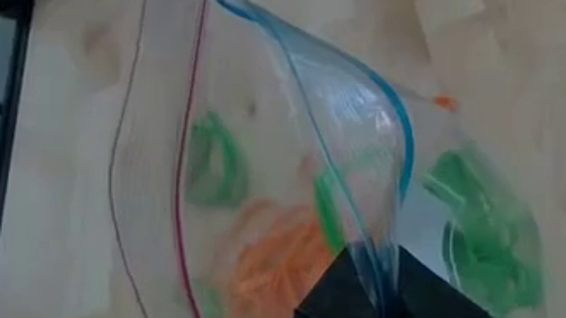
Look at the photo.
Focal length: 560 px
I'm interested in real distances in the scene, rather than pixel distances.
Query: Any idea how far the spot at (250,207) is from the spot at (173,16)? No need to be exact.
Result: 217mm
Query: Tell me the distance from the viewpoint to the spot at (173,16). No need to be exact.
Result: 502mm
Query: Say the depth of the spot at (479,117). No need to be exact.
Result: 335mm
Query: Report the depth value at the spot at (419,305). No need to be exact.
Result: 75mm
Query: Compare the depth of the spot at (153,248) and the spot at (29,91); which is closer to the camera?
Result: The spot at (153,248)
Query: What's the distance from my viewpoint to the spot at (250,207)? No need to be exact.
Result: 376mm
